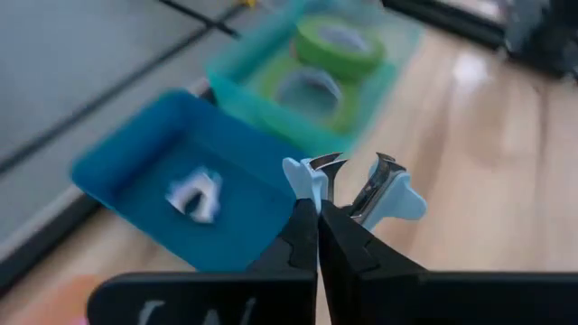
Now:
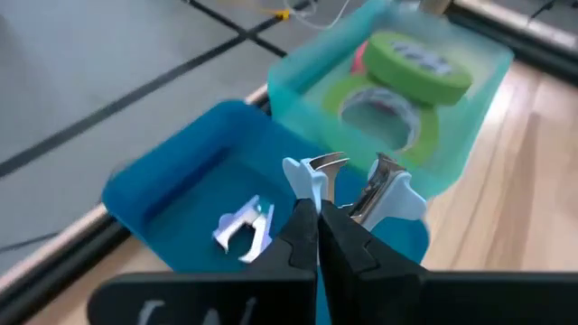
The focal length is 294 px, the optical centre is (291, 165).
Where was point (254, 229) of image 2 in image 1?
[205, 195]
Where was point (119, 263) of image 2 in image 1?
[96, 227]
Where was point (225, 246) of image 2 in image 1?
[182, 209]
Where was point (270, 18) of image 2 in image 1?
[236, 4]
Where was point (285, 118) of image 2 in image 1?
[228, 106]
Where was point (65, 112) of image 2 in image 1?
[37, 118]
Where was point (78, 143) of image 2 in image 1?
[54, 148]
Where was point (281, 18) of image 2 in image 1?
[247, 5]
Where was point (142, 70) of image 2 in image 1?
[111, 69]
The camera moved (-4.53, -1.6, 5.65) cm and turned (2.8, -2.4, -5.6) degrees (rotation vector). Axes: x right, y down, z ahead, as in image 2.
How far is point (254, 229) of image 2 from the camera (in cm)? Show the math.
Match in image 1: (205, 195)
Lens distortion: small
Corrected for the turn = (205, 195) rotated by (-2.8, 2.4, 5.6) degrees = (215, 201)
Shift in x = 215 - 254 = -39 px
Pixels from centre = 215 - 291 = -76 px
Depth = (focal length * move right - pixels from centre * move ahead) / shift = (294 * (-4.53) - (-76) * 5.65) / (-39) = (-1331.82 - (-429.4)) / (-39) = -902.42 / (-39) = 23.1 cm
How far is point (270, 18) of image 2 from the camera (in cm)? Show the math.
Match in image 1: (236, 4)
Lens distortion: small
Corrected for the turn = (236, 4) rotated by (-2.8, 2.4, 5.6) degrees = (265, 19)
Shift in x = 265 - 270 = -5 px, too small to triangulate
Estimated depth ≈ 199.0 cm
